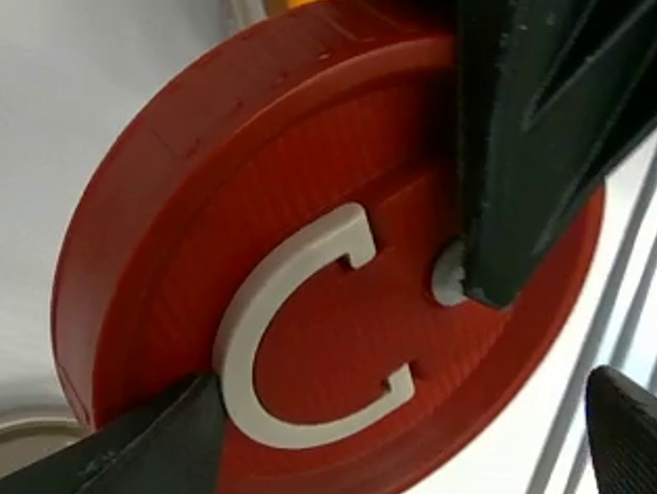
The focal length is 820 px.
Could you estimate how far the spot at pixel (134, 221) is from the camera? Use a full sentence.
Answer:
Seen from the camera, the spot at pixel (134, 221) lies at a depth of 12.2cm.
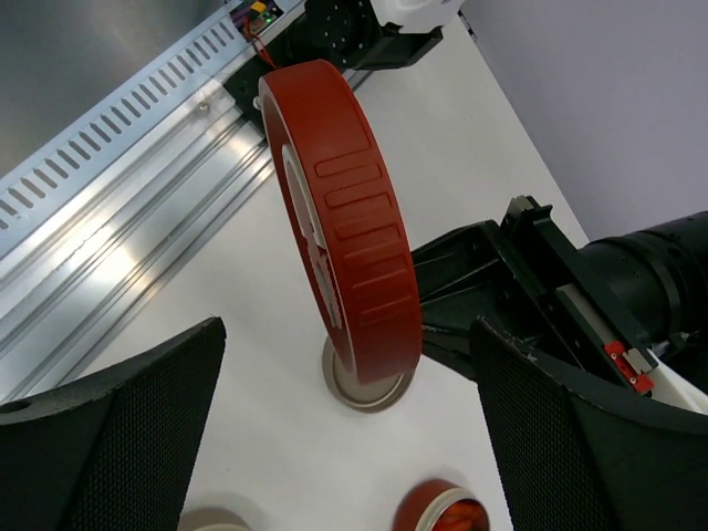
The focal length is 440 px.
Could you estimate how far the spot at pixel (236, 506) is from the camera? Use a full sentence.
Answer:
Seen from the camera, the spot at pixel (236, 506) lies at a depth of 40.3cm.
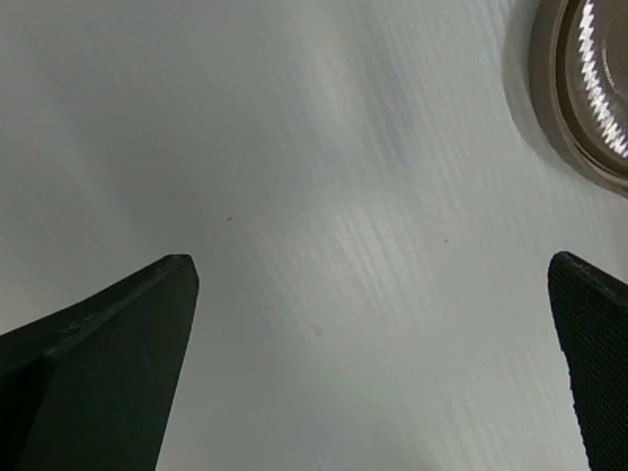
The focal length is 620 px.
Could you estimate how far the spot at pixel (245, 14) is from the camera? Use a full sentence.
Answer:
Seen from the camera, the spot at pixel (245, 14) lies at a depth of 20.7cm.
